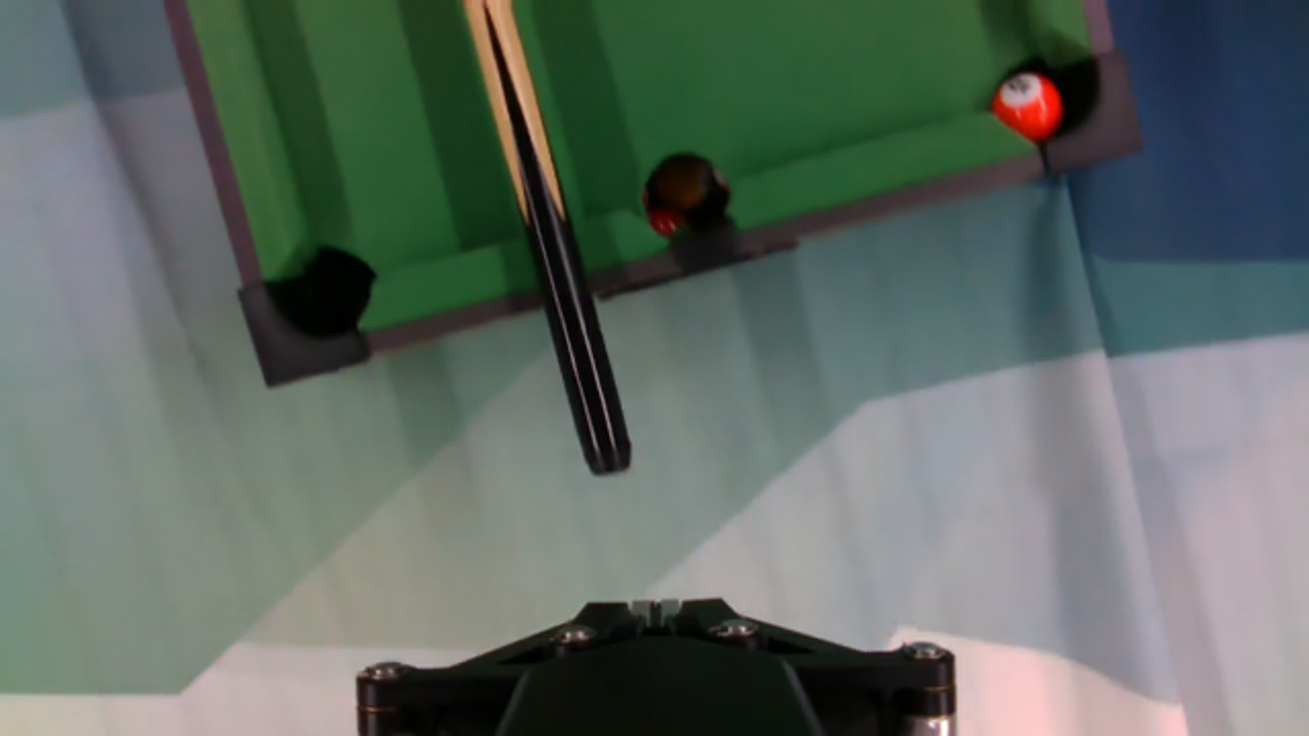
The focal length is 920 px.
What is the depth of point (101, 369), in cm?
42.3
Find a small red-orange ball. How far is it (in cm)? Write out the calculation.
Location: (1027, 99)
Opposite edges: (1005, 80), (1056, 130)
Span in pixels = sqrt((1056 - 1005)^2 + (130 - 80)^2) = 71 px
Actual span: about 2.8 cm
Distance = focal length * actual span / span in pixels = 920 * 2.8 / 71 = 36.3 cm
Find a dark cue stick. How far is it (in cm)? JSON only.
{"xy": [563, 266], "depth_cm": 33.9}
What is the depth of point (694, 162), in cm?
39.9
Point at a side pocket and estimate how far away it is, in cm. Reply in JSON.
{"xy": [686, 197], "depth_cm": 40.2}
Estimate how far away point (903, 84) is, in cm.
37.2
